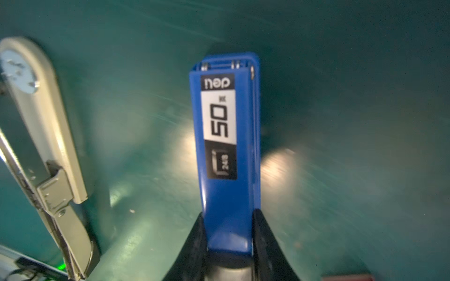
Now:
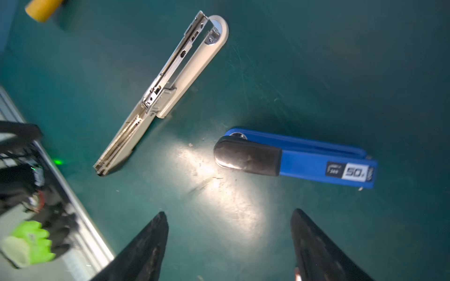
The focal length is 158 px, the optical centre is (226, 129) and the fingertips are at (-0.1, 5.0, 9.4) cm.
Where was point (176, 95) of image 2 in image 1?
[70, 174]
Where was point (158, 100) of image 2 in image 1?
[46, 199]
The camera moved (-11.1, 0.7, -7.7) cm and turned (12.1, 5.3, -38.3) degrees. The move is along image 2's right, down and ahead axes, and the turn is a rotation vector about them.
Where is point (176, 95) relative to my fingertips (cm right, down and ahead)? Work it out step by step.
In image 1: (70, 174)
Lens distortion: small
Corrected for the turn = (70, 174) rotated by (-12.1, -5.3, 38.3) degrees = (32, 88)
Parallax in x = 32 - 176 = -144 px
Pixels from centre = 32 - 226 = -194 px
Depth = (focal length * move right - pixels from centre * move ahead) / parallax = (158 * (-11.1) - (-194) * (-7.7)) / (-144) = (-1753.8 - 1493.8) / (-144) = -3247.6 / (-144) = 22.6 cm
Right of the camera ≈ -7.2 cm
Down from the camera ≈ -4.5 cm
Offset = (right, down, depth) - fingertips = (-7.2, -4.5, 22.6) - (-0.1, 5.0, 9.4) = (-7.1, -9.5, 13.2) cm
Between the fingers? no
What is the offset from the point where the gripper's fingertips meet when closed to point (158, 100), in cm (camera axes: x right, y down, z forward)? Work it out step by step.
In image 1: (46, 199)
Lens distortion: small
Corrected for the turn = (46, 199) rotated by (-12.1, -5.3, 38.3) degrees = (-16, 91)
Parallax in x = -16 - 158 = -174 px
Pixels from centre = -16 - 226 = -242 px
Depth = (focal length * move right - pixels from centre * move ahead) / parallax = (158 * (-11.1) - (-242) * (-7.7)) / (-174) = (-1753.8 - 1863.4) / (-174) = -3617.2 / (-174) = 20.8 cm
Right of the camera ≈ -9.0 cm
Down from the camera ≈ -3.5 cm
Offset = (right, down, depth) - fingertips = (-9.0, -3.5, 20.8) - (-0.1, 5.0, 9.4) = (-8.9, -8.5, 11.4) cm
Between the fingers? no
